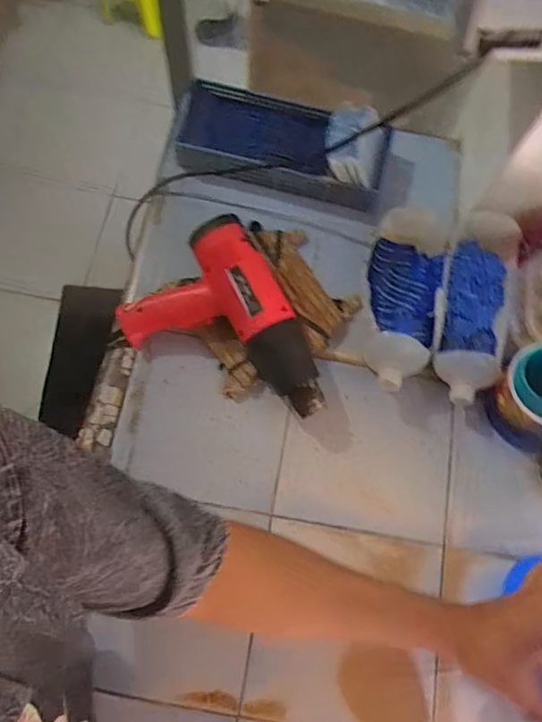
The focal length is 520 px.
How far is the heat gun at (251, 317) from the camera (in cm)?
61.1
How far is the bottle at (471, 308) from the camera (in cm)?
65.7
